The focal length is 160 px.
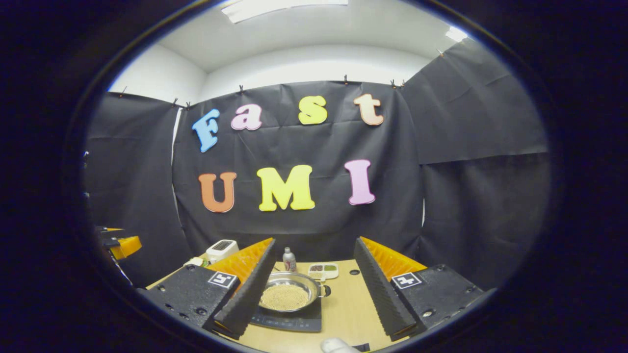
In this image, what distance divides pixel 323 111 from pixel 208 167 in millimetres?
967

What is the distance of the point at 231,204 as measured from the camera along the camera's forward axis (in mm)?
972

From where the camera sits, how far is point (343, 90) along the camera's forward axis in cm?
103.4

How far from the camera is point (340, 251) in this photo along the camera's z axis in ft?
3.054

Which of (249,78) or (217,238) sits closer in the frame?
(217,238)

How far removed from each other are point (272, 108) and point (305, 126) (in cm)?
33.1

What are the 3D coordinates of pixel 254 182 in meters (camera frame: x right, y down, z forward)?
(-0.413, 0.014, 1.000)

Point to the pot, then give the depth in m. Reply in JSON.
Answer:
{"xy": [289, 293], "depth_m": 0.487}

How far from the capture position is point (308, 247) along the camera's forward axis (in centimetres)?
94.6

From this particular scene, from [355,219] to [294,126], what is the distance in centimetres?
81.1

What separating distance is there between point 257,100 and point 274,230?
3.670ft

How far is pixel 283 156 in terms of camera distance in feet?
3.313

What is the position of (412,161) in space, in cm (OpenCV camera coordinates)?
(62.1, -14.5, 88.4)

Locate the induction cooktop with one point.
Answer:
(289, 318)

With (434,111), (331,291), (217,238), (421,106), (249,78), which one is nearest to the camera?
(331,291)

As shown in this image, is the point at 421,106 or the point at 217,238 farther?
the point at 217,238

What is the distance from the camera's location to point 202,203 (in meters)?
0.963

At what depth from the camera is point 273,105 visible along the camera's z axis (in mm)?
1047

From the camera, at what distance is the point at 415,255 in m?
0.836
